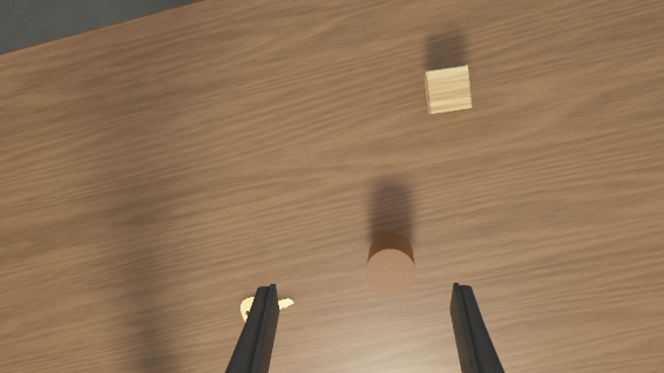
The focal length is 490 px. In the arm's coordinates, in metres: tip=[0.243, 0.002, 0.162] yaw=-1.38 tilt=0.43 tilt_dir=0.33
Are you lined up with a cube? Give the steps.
Cube: pixel (447, 89)
Going straight down, the gripper lands at: (384, 180)
Gap right in the picture ≈ 0.043 m
Gap up in the picture ≈ 0.064 m
Picture right, in the arm's axes = (cos(yaw), sin(yaw)) = (cos(-1.38), sin(-1.38)) = (0.190, -0.982)
Picture up, in the arm's axes = (-sin(yaw), cos(yaw)) = (0.982, 0.190)
Move = gap right × picture right + gap up × picture up = 0.043 × (0.190, -0.982) + 0.064 × (0.982, 0.190) = (0.071, -0.030) m
Goal = tip + move = (0.243, 0.002) + (0.071, -0.030) = (0.314, -0.028) m
Length of the move = √(0.071² + (-0.030)²) = 0.077 m
Lined up (within 0.02 m)? 0.077 ≥ 0.02, so no
